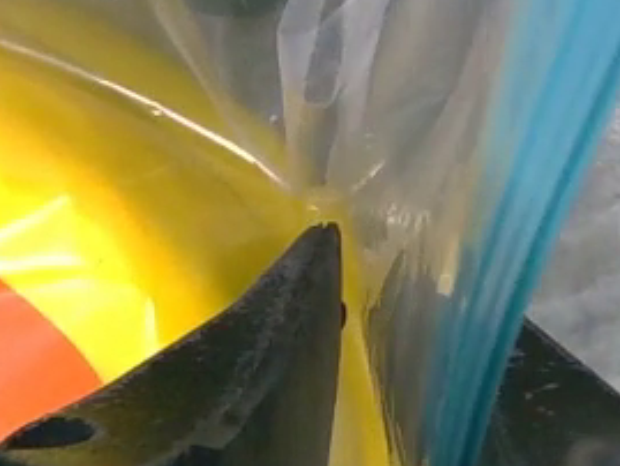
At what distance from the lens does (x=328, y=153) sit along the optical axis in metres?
0.218

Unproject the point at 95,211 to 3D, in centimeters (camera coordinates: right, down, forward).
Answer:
(-3.6, -0.4, 17.7)

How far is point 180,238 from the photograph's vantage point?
177 millimetres

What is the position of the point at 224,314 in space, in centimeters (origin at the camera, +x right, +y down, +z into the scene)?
(-0.9, 0.9, 11.0)

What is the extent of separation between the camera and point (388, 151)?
0.700ft

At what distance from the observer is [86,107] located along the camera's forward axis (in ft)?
0.613

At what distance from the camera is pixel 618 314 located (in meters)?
0.238

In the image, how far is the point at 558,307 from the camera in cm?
24.2

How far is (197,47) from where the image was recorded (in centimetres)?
22.3

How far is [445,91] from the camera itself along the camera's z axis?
0.694 feet

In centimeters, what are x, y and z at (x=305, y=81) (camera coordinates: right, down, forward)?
(-0.1, -3.3, 21.9)

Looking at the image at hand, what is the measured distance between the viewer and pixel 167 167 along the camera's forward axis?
18.2 centimetres
